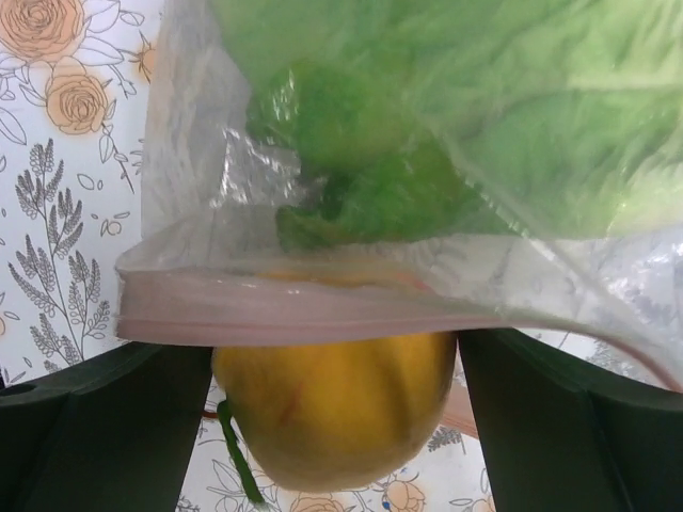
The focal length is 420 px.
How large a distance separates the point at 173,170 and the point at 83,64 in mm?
61

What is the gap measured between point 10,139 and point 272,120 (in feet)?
0.38

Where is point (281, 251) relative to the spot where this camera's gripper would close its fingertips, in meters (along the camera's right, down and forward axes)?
(-0.024, -0.023, 0.029)

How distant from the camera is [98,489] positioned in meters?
0.08

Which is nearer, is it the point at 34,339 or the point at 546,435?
the point at 546,435

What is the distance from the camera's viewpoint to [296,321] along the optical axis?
118 millimetres

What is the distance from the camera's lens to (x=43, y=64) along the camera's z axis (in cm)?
18.0

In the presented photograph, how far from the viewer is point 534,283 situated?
18.2 cm

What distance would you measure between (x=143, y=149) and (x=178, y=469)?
0.13 metres

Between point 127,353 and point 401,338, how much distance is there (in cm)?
7.1

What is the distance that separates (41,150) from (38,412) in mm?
164

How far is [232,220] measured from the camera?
0.18m

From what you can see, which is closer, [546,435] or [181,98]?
[546,435]

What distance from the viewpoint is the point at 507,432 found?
0.10 m

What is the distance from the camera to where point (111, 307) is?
181mm

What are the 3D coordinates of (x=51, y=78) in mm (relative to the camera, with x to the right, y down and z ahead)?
(-126, -79, 180)

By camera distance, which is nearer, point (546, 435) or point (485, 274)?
point (546, 435)

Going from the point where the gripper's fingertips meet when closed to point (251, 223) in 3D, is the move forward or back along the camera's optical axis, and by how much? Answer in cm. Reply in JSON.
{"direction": "forward", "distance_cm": 3.0}

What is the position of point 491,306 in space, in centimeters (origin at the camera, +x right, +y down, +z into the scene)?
(6.5, 2.0, 18.2)

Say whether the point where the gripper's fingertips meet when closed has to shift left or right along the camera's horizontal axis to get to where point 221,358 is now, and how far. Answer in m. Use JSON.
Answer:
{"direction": "left", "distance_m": 0.034}

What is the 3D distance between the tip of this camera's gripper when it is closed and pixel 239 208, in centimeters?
6.6

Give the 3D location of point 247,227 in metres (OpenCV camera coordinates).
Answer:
(-0.040, -0.014, 0.179)

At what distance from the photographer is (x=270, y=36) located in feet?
0.58

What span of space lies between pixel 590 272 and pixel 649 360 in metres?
0.05

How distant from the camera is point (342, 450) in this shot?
0.371 feet
